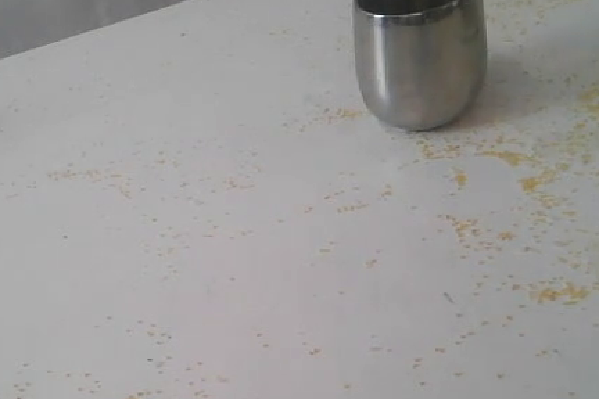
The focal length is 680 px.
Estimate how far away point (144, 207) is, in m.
0.425
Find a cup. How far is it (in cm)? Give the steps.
Pixel: (420, 33)
Endpoints: (355, 56), (485, 56)
Apparent size = 485 - 355 = 130 px
Real size ~ 7.1 cm
Depth = focal length * real size / apparent size = 680 * 7.1 / 130 = 37.1 cm
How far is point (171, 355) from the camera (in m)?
0.324
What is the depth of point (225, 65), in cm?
54.3
